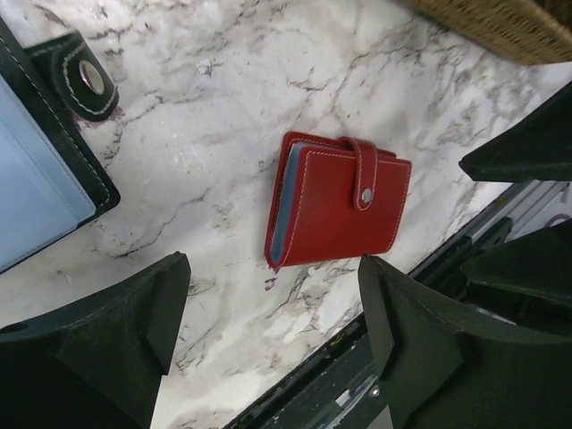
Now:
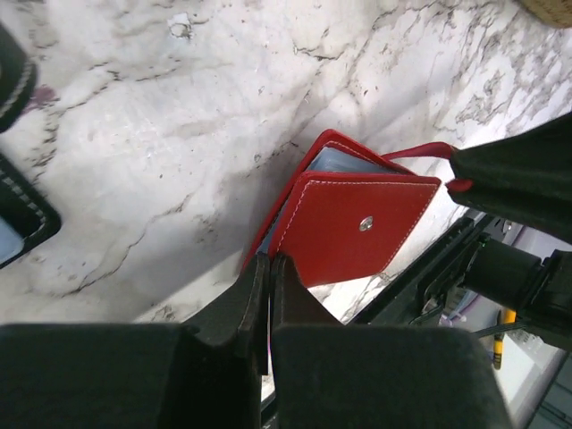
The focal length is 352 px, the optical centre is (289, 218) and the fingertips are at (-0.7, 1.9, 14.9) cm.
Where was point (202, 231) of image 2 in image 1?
[218, 218]
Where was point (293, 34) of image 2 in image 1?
[286, 72]
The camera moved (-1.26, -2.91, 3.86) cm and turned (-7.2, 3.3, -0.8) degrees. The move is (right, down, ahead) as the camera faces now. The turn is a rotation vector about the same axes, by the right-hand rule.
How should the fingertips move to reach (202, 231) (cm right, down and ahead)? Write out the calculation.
Match in image 1: (218, 218)
Lens distortion: small
Corrected for the turn = (218, 218) rotated by (7.2, -3.3, 0.8) degrees = (196, 172)
Parallax in y = 172 - 231 = -59 px
Pixels from centre = 172 - 218 = -46 px
Depth = (focal length · move down - pixels from centre · move ahead) / parallax = (352 · (-2.91) - (-46) · 3.86) / (-59) = (-1024.32 - (-177.56)) / (-59) = -846.76 / (-59) = 14.4 cm
Right of the camera = (x - centre x) · depth / focal length = (202 - 289) · 14.4 / 352 = -3.6 cm
Down from the camera = (y - centre y) · depth / focal length = (231 - 218) · 14.4 / 352 = 0.5 cm
Offset = (right, down, depth) - fingertips = (-3.6, 0.5, 14.4) - (-0.7, 1.9, 14.9) = (-2.9, -1.4, -0.5) cm
Between the fingers? maybe
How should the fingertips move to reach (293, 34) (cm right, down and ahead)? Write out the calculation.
Match in image 1: (286, 72)
Lens distortion: small
Corrected for the turn = (286, 72) rotated by (7.2, -3.3, 0.8) degrees = (267, 16)
Parallax in x = 267 - 293 = -26 px
Pixels from centre = 267 - 289 = -22 px
Depth = (focal length · move right - pixels from centre · move ahead) / parallax = (352 · (-1.26) - (-22) · 3.86) / (-26) = (-443.52 - (-84.92)) / (-26) = -358.6 / (-26) = 13.8 cm
Right of the camera = (x - centre x) · depth / focal length = (293 - 289) · 13.8 / 352 = 0.2 cm
Down from the camera = (y - centre y) · depth / focal length = (34 - 218) · 13.8 / 352 = -7.2 cm
Offset = (right, down, depth) - fingertips = (0.2, -7.2, 13.8) - (-0.7, 1.9, 14.9) = (0.9, -9.1, -1.1) cm
Between the fingers? no
